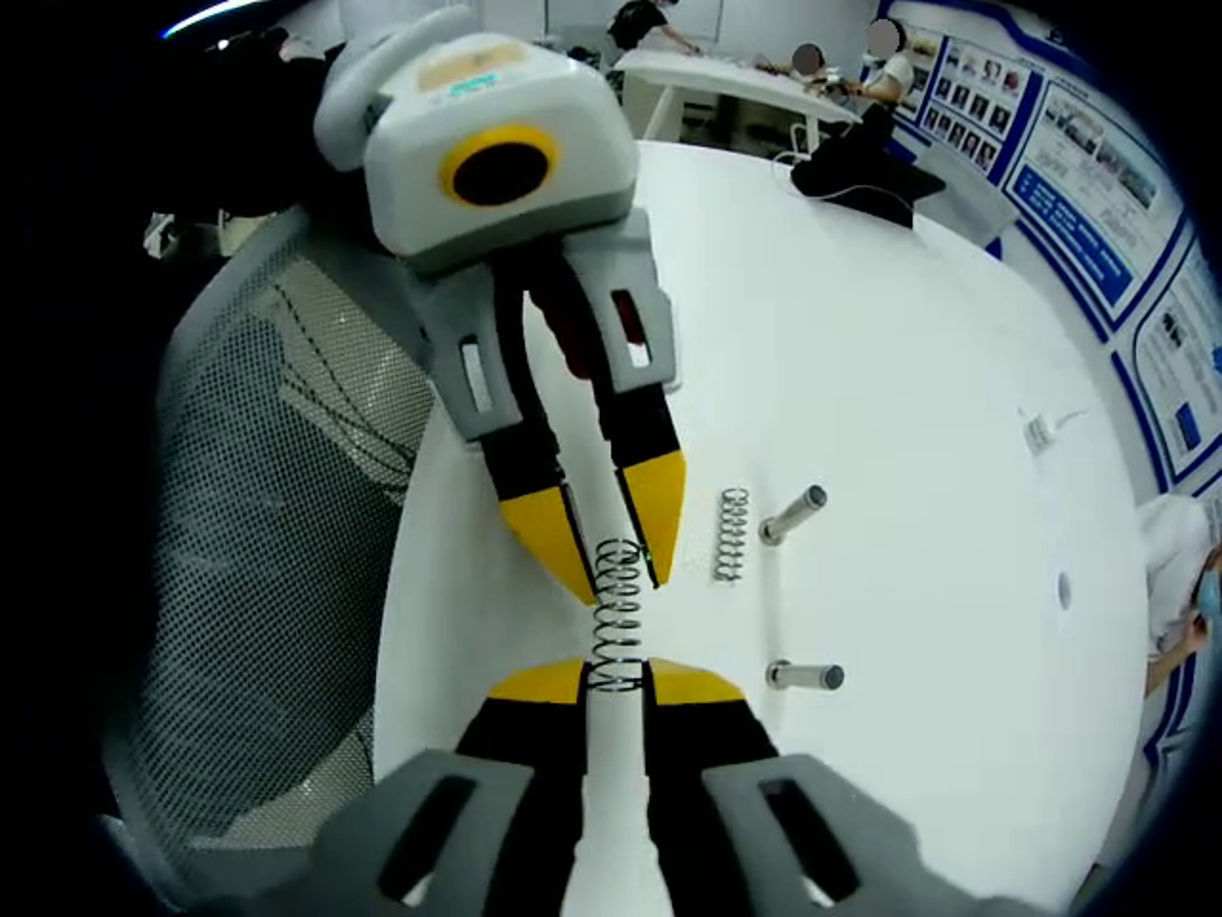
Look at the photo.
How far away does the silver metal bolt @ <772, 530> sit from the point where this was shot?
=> 0.209 meters
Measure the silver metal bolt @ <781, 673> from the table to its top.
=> 0.058 meters
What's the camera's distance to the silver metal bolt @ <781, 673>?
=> 0.175 meters
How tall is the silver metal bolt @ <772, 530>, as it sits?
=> 0.058 meters
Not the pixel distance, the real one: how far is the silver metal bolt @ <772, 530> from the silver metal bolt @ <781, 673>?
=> 0.078 meters
